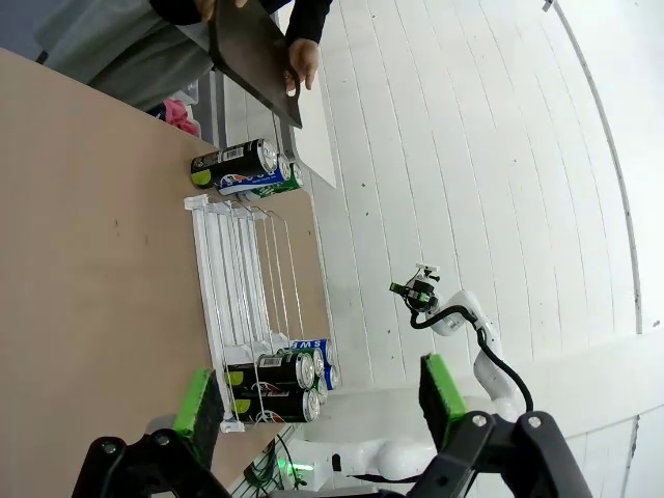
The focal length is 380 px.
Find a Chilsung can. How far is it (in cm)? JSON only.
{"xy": [288, 370], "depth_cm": 53.0}
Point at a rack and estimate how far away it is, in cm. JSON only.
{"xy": [233, 232], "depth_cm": 68.3}
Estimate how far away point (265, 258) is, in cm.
81.6
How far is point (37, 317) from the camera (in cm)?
27.5
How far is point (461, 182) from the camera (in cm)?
203.3
